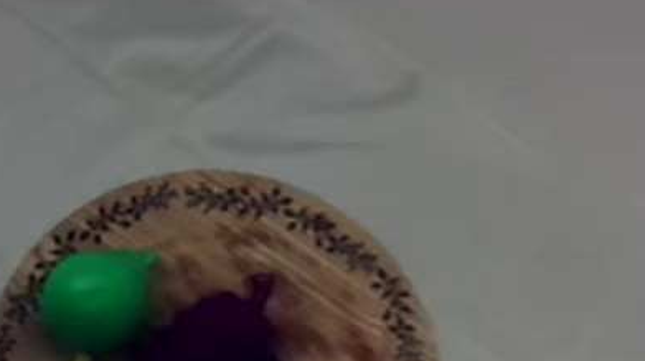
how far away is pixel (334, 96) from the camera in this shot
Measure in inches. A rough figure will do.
21 inches
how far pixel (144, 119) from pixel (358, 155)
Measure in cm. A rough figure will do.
17 centimetres
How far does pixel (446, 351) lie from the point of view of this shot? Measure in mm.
443 millimetres
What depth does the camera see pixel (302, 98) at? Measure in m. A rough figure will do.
0.52 metres
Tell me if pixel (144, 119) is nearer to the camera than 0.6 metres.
Yes
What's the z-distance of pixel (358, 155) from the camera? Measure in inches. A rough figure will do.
20 inches
